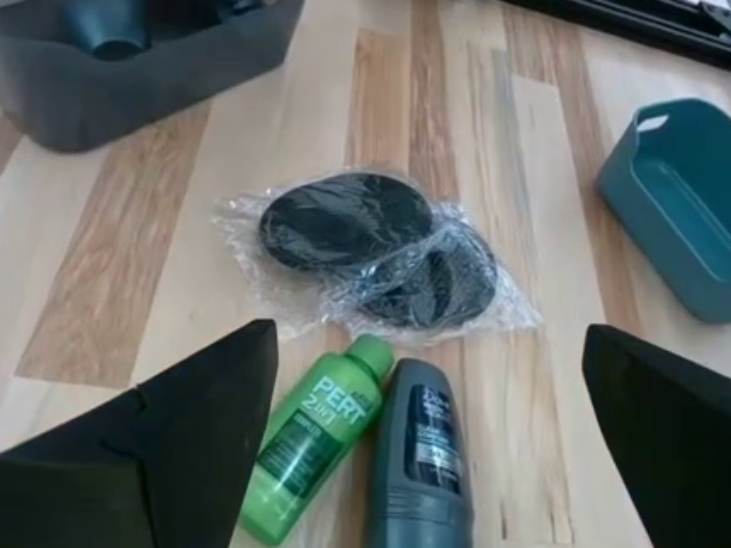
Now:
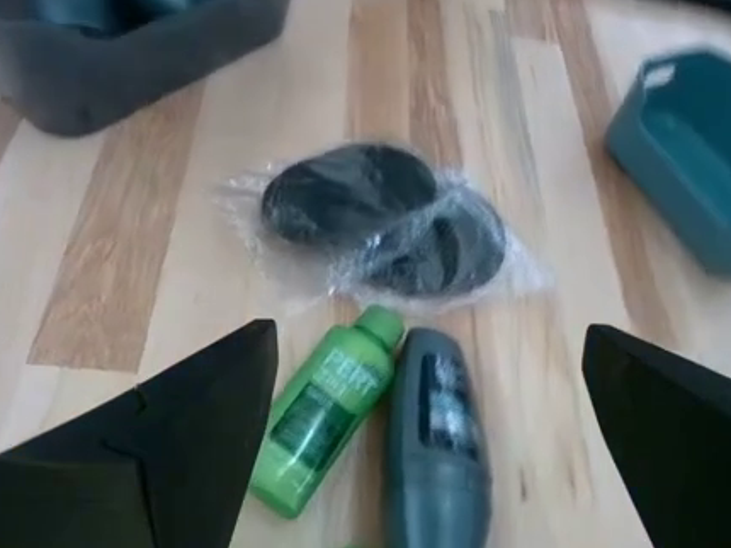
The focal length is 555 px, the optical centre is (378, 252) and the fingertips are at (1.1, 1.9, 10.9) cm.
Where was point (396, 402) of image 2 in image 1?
[383, 432]
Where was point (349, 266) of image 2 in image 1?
[343, 294]
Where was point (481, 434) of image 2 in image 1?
[465, 468]
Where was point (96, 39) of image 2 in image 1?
[100, 61]
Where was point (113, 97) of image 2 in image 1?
[115, 116]
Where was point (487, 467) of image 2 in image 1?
[469, 502]
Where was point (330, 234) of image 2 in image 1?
[326, 261]
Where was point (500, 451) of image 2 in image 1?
[483, 486]
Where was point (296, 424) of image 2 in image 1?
[282, 452]
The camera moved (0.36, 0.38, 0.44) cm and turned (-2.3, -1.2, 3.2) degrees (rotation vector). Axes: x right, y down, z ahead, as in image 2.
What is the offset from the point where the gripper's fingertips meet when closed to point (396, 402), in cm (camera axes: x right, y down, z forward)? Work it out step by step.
Same point in image 1: (383, 432)
Lens distortion: small
Corrected for the turn = (383, 432) rotated by (2.3, 1.2, -3.2) degrees = (404, 407)
Disparity in x = 404 - 396 = 8 px, too small to triangulate
Estimated depth ≈ 24.2 cm
Right of the camera = (x - centre x) · depth / focal length = (396 - 378) · 24.2 / 555 = 0.8 cm
Down from the camera = (y - centre y) · depth / focal length = (402 - 252) · 24.2 / 555 = 6.5 cm
Offset = (right, down, depth) - fingertips = (0.8, 6.5, 24.2) - (1.1, 1.9, 10.9) = (-0.3, 4.6, 13.3) cm
Between the fingers? no
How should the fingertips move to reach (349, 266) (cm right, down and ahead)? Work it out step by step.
Same point in image 1: (343, 294)
Lens distortion: small
Corrected for the turn = (343, 294) rotated by (2.3, 1.2, -3.2) degrees = (356, 273)
Disparity in x = 356 - 349 = 7 px, too small to triangulate
Estimated depth ≈ 29.0 cm
Right of the camera = (x - centre x) · depth / focal length = (349 - 378) · 29.0 / 555 = -1.5 cm
Down from the camera = (y - centre y) · depth / focal length = (266 - 252) · 29.0 / 555 = 0.7 cm
Offset = (right, down, depth) - fingertips = (-1.5, 0.7, 29.0) - (1.1, 1.9, 10.9) = (-2.6, -1.2, 18.1) cm
Between the fingers? no
